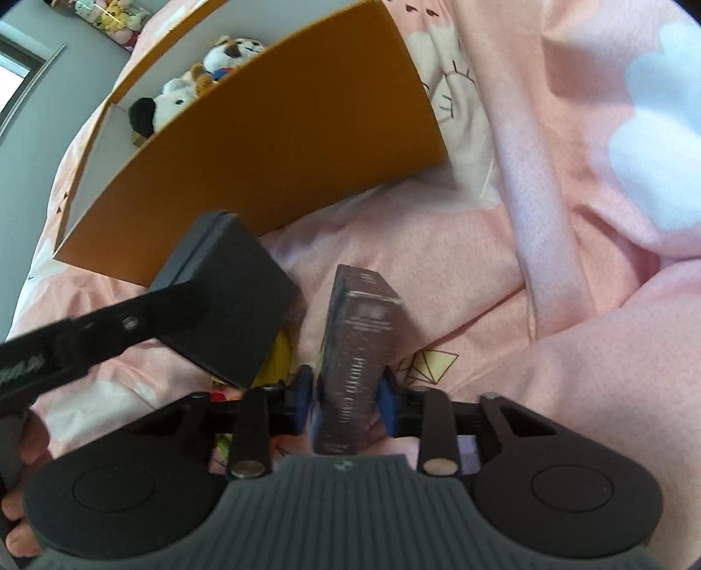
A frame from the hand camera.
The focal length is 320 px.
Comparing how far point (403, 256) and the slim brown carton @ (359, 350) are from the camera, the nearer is the slim brown carton @ (359, 350).
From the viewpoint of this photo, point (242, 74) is 105mm away.
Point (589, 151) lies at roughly 112mm from the camera.
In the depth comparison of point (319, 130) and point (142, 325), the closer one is point (142, 325).
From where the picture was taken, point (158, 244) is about 216mm away.
